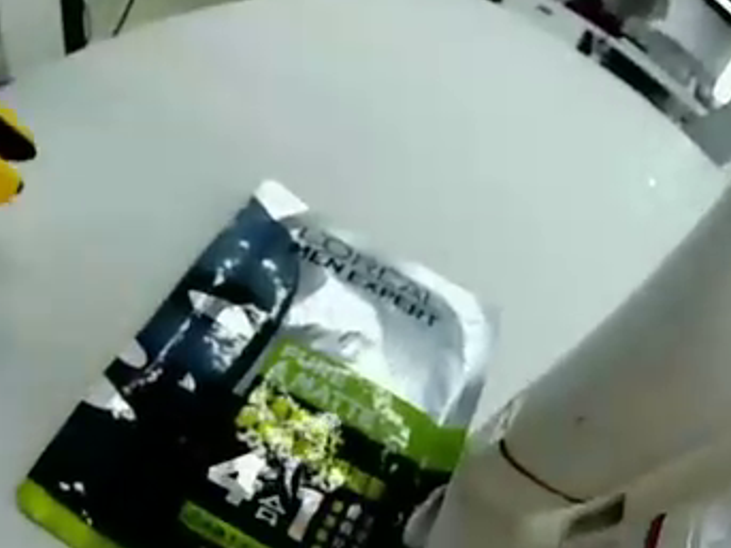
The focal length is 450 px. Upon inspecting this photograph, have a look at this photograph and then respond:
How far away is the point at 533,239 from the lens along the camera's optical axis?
0.819 ft

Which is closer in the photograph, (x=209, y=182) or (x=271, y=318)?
(x=271, y=318)

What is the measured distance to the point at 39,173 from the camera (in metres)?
0.176

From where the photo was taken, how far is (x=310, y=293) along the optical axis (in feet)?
0.550

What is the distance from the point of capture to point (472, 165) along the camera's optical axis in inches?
11.03

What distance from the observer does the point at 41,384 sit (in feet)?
0.383

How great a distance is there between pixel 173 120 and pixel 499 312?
195mm

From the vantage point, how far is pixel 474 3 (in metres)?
0.748

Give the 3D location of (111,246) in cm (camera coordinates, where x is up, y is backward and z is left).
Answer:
(1.5, -16.0, 9.9)

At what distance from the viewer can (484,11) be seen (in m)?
0.714

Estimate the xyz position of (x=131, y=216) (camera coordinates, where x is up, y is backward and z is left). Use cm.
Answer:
(2.8, -17.3, 9.7)

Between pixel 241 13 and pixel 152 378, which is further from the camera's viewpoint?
pixel 241 13

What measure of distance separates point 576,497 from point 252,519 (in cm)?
9.7

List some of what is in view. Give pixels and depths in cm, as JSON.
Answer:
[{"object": "sachet", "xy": [278, 423], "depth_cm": 13.2}]

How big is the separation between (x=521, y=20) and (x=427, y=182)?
0.812 metres

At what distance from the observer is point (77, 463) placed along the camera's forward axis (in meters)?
0.103

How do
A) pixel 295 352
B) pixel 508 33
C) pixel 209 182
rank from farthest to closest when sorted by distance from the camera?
1. pixel 508 33
2. pixel 209 182
3. pixel 295 352
